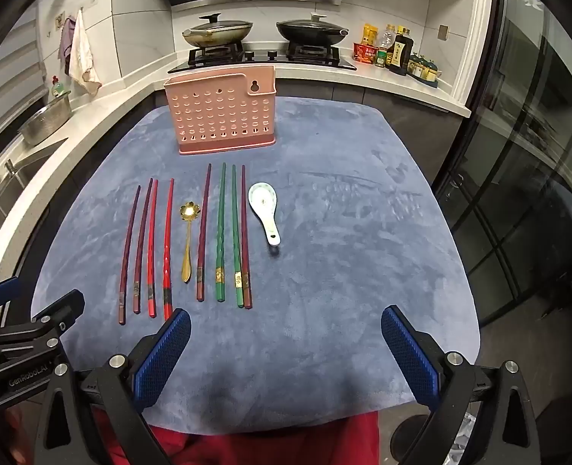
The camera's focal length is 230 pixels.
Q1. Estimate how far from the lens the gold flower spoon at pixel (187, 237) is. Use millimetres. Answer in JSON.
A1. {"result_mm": 290}

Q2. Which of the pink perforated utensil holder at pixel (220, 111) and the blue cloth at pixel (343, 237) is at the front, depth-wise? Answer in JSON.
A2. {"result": "blue cloth"}

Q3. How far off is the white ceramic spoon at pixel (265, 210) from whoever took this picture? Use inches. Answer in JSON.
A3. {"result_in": 12}

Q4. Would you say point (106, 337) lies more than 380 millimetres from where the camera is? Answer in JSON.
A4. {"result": false}

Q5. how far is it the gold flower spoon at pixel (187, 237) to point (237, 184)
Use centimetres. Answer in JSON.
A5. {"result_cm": 11}

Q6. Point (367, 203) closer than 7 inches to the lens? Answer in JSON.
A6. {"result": false}

